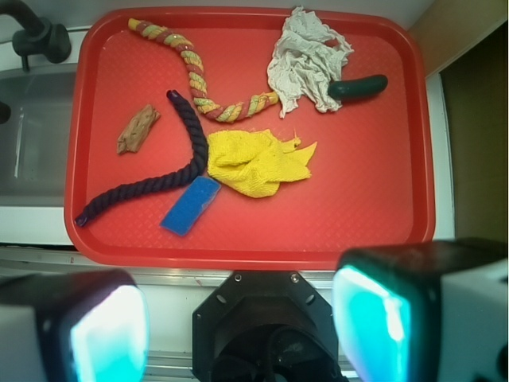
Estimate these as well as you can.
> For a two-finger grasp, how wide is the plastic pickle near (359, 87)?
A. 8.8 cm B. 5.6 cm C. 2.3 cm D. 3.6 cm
C
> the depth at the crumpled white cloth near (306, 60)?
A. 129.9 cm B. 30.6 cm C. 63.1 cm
B
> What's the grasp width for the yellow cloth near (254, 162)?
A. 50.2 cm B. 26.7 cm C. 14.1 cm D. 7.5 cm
D
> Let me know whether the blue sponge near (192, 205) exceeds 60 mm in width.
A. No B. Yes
A
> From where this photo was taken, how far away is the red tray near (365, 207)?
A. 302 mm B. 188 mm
A
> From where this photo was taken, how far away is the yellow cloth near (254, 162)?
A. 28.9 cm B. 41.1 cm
A
